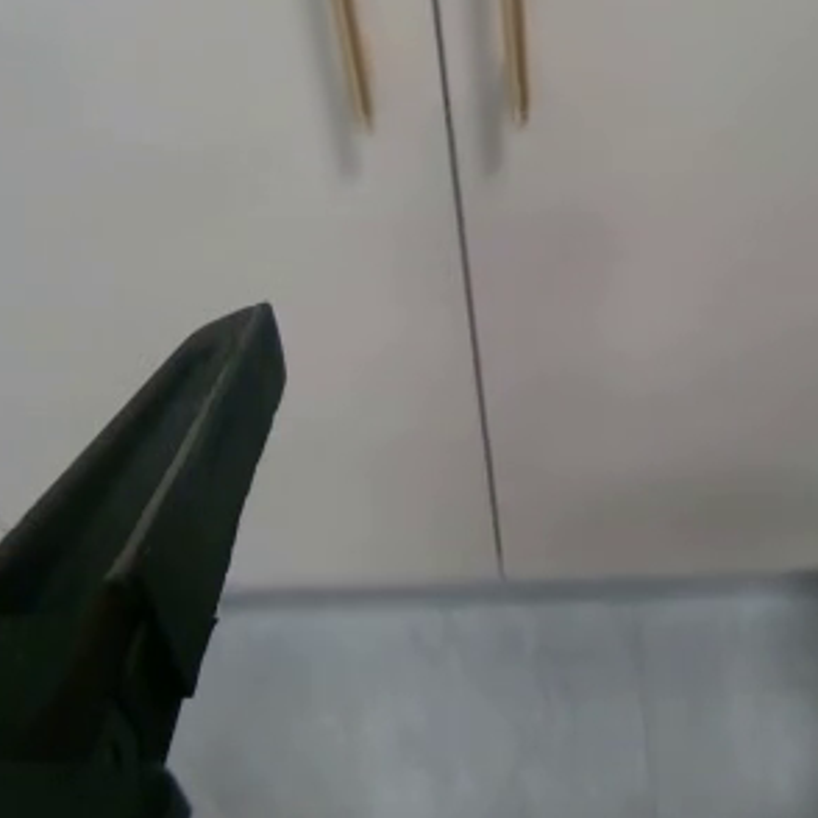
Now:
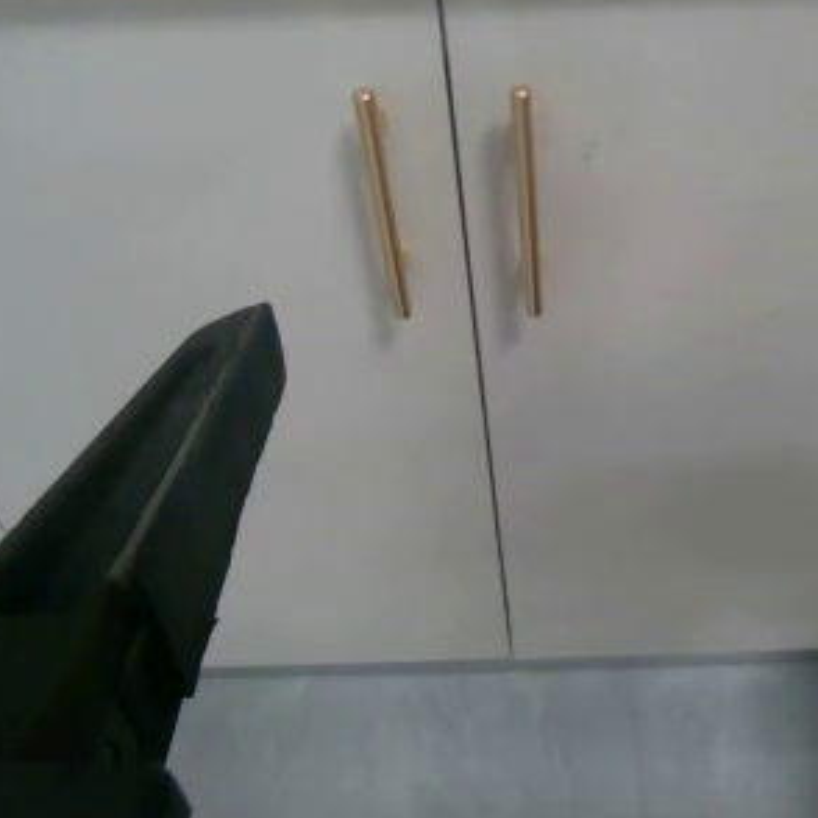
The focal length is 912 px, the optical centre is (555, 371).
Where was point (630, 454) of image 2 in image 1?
[633, 320]
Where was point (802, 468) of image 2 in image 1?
out of view
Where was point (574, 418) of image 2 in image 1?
[569, 272]
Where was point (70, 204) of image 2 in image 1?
out of view
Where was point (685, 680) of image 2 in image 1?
[695, 611]
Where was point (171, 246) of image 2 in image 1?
[92, 37]
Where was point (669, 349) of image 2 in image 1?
[677, 180]
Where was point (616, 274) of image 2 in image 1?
[615, 77]
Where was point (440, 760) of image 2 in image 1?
[426, 697]
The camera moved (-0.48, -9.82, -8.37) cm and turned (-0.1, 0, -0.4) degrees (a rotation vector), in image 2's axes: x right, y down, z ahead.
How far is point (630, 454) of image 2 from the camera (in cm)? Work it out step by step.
In image 1: (633, 320)
Lens distortion: small
With the camera's turn undone = (633, 320) rotated by (0.1, 0, 0.4) degrees = (633, 319)
Shift in y = 319 − 454 = -135 px
Pixels from centre = 319 − 371 = -52 px
Depth = (focal length × move down − pixels from centre × move ahead) ÷ shift = (912 × (-9.82) − (-52) × (-8.37)) ÷ (-135) = (-8955.84 − 435.24) ÷ (-135) = -9391.08 ÷ (-135) = 69.6 cm
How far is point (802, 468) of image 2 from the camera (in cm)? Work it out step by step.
In image 1: out of view, so can't triangulate
Depth ≈ 71.3 cm
